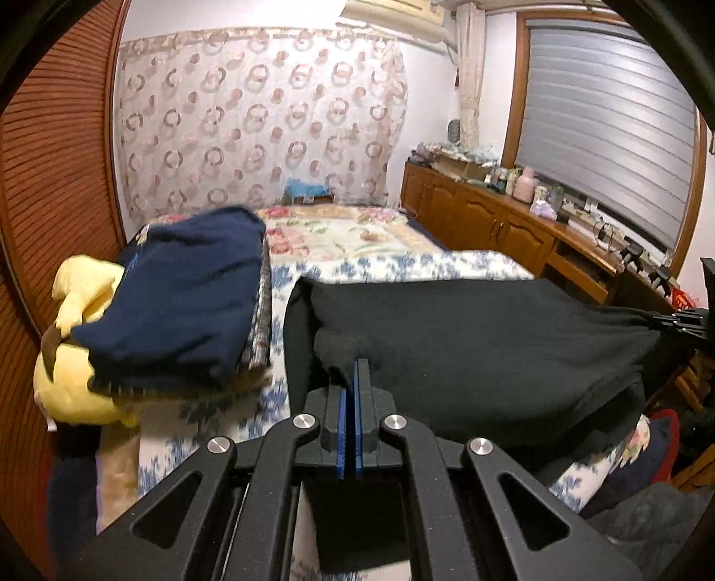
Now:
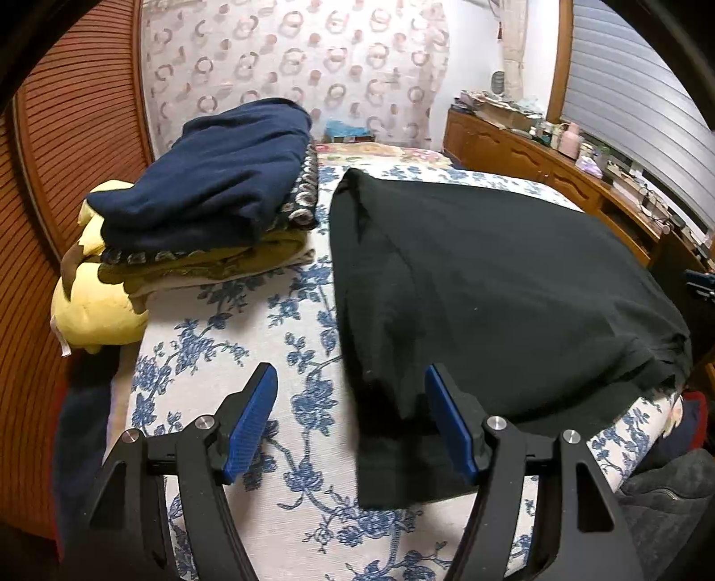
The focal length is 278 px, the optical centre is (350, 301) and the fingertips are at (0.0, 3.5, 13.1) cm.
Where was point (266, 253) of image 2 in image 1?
[232, 386]
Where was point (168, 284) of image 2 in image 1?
[151, 402]
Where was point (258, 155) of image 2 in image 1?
[217, 300]
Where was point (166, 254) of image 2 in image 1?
[150, 389]
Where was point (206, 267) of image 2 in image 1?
[183, 395]
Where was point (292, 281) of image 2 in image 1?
[256, 406]
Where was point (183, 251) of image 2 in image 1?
[164, 388]
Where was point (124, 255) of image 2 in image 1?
[114, 386]
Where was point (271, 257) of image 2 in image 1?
[237, 387]
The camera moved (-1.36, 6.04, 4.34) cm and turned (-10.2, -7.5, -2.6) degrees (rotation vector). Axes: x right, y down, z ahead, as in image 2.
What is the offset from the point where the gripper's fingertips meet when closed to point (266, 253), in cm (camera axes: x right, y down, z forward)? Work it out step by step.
In image 1: (232, 386)
Lens distortion: too large to triangulate
Depth ≈ 18.6 cm
Right of the camera ≈ -5.9 cm
Down from the camera ≈ -3.3 cm
From the fingertips = (right, down, depth) - fingertips = (-5.9, -3.3, 18.6) - (0.0, 3.5, 13.1) = (-5.9, -6.8, 5.5) cm
Between the fingers? no
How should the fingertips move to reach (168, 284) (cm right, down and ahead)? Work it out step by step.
In image 1: (151, 402)
Lens distortion: too large to triangulate
Depth ≈ 17.9 cm
Right of the camera ≈ -14.0 cm
Down from the camera ≈ -1.3 cm
From the fingertips = (right, down, depth) - fingertips = (-14.0, -1.3, 17.9) - (0.0, 3.5, 13.1) = (-14.0, -4.8, 4.8) cm
Between the fingers? no
